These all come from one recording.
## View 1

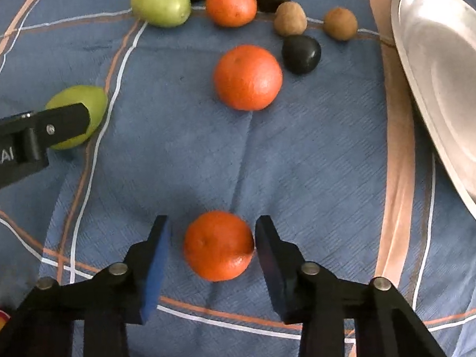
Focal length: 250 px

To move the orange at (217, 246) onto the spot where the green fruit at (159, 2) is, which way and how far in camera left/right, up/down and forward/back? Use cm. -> left: 3.8, up: 14.5, forward: 3.7
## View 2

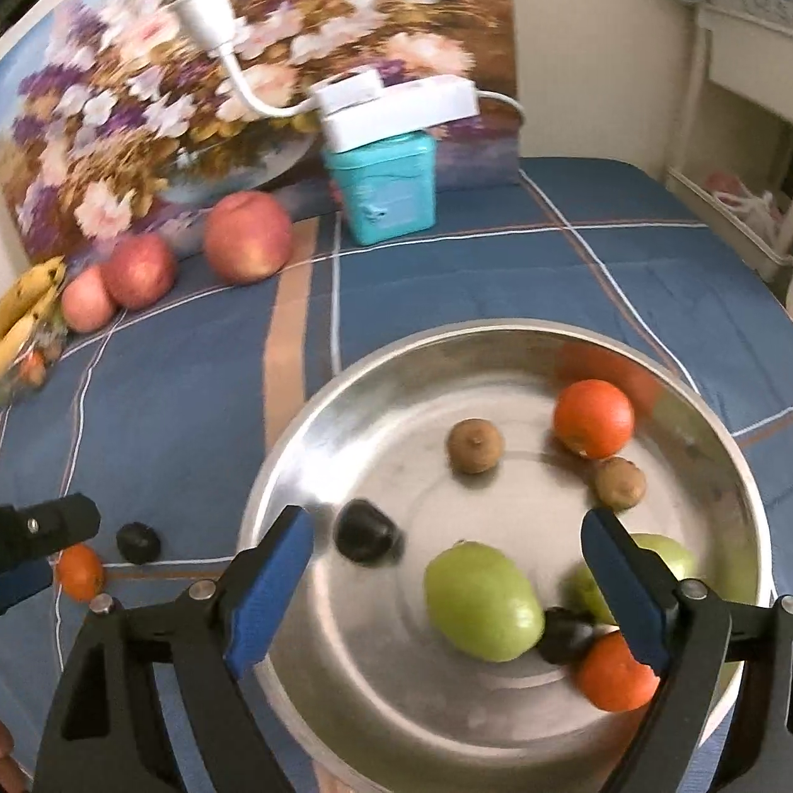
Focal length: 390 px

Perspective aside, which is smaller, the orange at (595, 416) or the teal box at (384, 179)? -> orange
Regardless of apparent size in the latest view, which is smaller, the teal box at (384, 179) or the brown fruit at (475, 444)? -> brown fruit
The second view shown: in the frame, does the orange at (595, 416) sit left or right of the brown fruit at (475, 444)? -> right
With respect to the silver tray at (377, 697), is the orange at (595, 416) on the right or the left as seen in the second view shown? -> right
